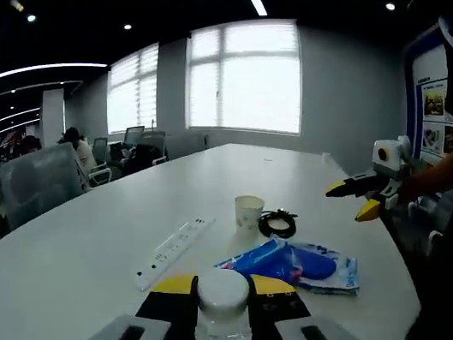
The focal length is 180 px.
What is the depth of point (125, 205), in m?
0.562
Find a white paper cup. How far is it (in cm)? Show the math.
Location: (249, 209)
Endpoints: (235, 214), (260, 214)
Apparent span = 260 − 235 = 25 px
Physical span ≈ 6.0 cm
Distance = focal length × physical span / apparent span = 180 × 6.0 / 25 = 43.2 cm
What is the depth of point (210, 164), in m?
1.008
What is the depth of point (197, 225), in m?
0.463
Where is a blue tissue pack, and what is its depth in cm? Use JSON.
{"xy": [312, 267], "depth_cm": 30.7}
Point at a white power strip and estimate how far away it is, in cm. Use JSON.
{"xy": [181, 240], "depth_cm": 40.8}
